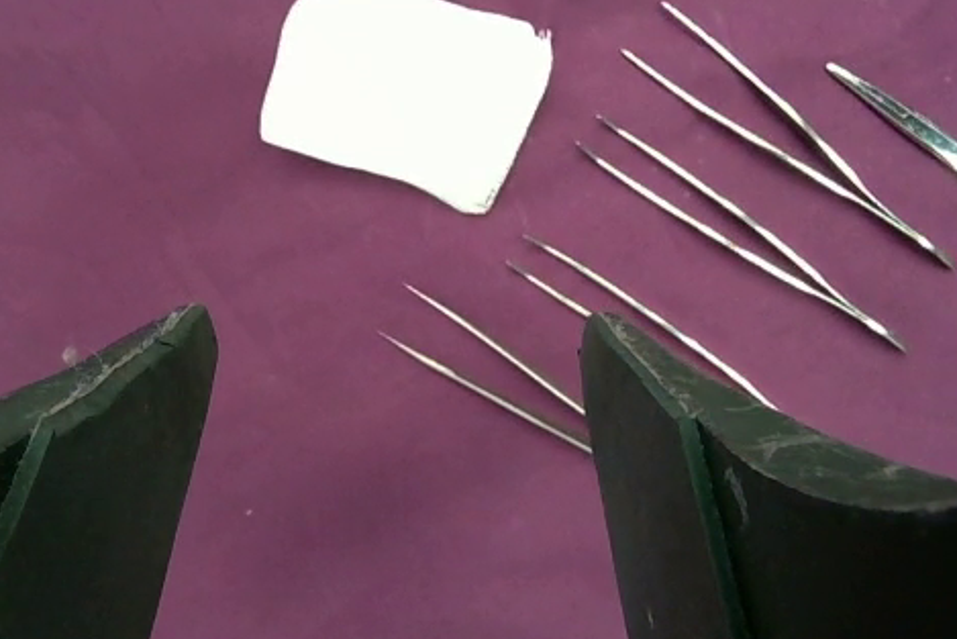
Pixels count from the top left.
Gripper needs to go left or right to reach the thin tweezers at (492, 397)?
Right.

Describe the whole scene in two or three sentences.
Several thin metal tweezers lie side by side on a plain purple surface, with a flat white piece near the top and part of another metal tool at the right edge. Two dark gripper jaws reach in from the lower left and lower right, and the right one hides part of some of the tweezers.

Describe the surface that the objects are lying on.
The objects are lying on a flat, plain purple surface.

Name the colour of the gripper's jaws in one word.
Black

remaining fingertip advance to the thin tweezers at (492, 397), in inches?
1.1 inches.

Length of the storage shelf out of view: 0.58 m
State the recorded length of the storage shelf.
The storage shelf is 0.58 m long.

